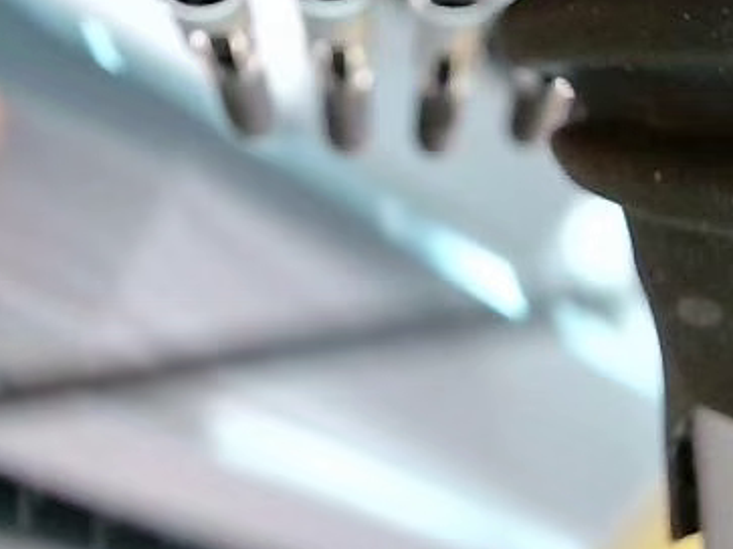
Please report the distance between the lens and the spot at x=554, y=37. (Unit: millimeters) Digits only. 54
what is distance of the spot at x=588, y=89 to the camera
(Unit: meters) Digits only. 0.058
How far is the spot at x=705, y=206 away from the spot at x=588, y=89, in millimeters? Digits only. 17
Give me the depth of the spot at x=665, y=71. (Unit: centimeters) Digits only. 4.7
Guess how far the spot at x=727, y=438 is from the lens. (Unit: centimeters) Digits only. 5.6
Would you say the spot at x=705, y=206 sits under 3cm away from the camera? no
